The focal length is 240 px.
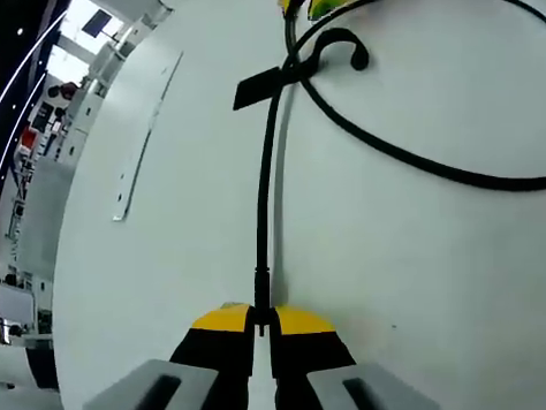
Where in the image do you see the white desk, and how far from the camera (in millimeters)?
(423, 286), 91 millimeters

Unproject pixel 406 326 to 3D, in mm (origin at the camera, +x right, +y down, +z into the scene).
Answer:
(62, 57, 89)

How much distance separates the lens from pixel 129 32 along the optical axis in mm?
1879

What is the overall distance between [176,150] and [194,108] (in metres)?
0.050

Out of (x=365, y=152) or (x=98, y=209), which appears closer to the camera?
(x=365, y=152)

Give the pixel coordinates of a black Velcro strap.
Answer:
(263,86)

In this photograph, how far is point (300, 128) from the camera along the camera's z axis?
0.153 metres

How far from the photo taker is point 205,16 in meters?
0.353

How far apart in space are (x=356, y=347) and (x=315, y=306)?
0.031 metres

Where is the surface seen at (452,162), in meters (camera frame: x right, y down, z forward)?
(0.090, -0.019, 0.096)

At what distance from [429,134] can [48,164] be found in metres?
1.018

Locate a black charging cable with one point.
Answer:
(264, 183)

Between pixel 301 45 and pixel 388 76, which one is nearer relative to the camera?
pixel 388 76

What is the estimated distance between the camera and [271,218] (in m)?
0.147

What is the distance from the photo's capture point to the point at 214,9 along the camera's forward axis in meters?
0.340

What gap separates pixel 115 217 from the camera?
0.276 meters

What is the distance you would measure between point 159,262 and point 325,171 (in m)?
0.162

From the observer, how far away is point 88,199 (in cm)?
40.7

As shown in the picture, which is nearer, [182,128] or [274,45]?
[274,45]

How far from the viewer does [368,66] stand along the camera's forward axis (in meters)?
0.136
